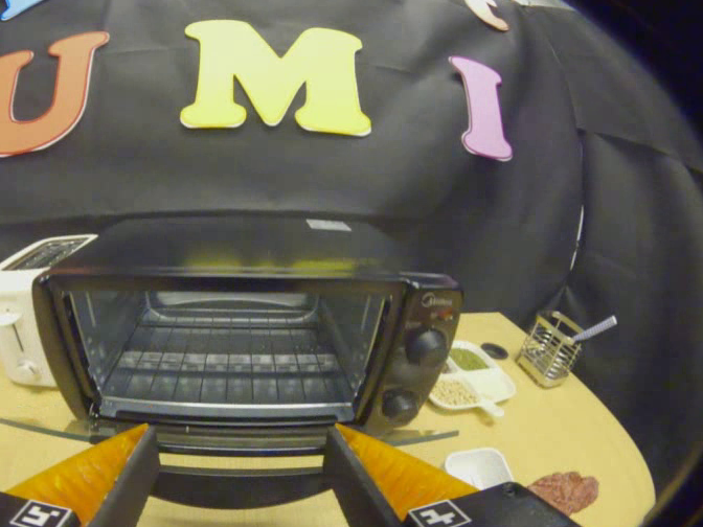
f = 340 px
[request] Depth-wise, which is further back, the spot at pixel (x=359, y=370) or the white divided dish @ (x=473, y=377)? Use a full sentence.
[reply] Between the spot at pixel (x=359, y=370) and the white divided dish @ (x=473, y=377), the object deeper in the scene is the white divided dish @ (x=473, y=377).
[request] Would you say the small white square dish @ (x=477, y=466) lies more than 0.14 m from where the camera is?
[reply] Yes
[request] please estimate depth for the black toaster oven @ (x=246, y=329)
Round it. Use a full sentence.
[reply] The distance between the lens and the black toaster oven @ (x=246, y=329) is 0.42 m.
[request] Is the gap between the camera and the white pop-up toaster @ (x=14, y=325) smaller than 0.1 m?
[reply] No
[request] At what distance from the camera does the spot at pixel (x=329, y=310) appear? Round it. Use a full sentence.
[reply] The range from the camera to the spot at pixel (x=329, y=310) is 0.44 m.
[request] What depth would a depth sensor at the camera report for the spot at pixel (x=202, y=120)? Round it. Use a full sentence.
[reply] The camera is separated from the spot at pixel (x=202, y=120) by 0.51 m.
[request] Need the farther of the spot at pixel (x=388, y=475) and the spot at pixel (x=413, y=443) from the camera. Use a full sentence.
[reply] Of the pair the spot at pixel (x=388, y=475) and the spot at pixel (x=413, y=443), the one farther out is the spot at pixel (x=413, y=443).
